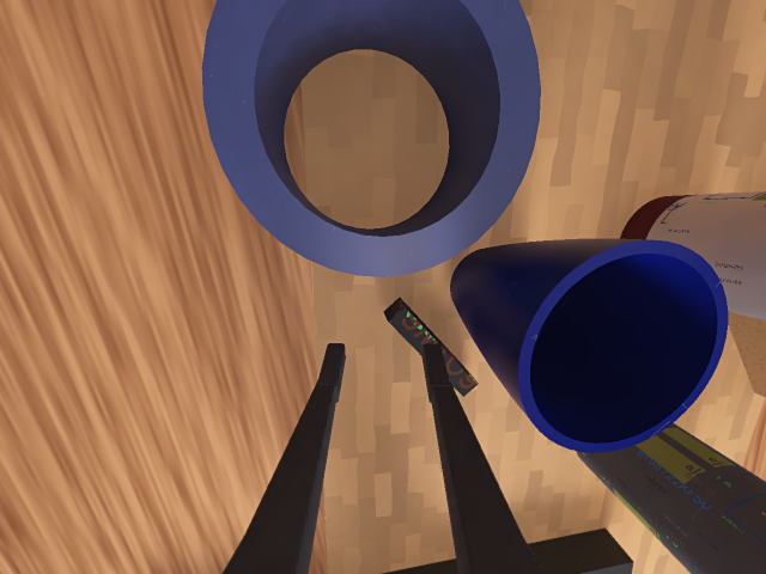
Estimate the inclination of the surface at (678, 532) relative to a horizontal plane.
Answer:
roughly 90°
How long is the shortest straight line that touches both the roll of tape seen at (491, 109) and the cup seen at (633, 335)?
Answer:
roughly 0.5 inches
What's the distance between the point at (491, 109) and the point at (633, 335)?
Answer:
roughly 3.7 inches
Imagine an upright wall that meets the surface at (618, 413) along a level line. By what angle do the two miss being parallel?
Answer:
roughly 3°
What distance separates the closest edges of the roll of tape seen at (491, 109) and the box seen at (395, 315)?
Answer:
roughly 0.9 inches
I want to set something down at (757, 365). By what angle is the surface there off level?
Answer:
roughly 90°
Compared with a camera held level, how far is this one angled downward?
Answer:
roughly 74°
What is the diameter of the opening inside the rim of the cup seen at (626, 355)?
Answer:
roughly 2.2 inches
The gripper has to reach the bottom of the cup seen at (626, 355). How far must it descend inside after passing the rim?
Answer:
roughly 3.1 inches
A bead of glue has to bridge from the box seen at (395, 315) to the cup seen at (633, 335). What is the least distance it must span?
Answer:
roughly 0.6 inches
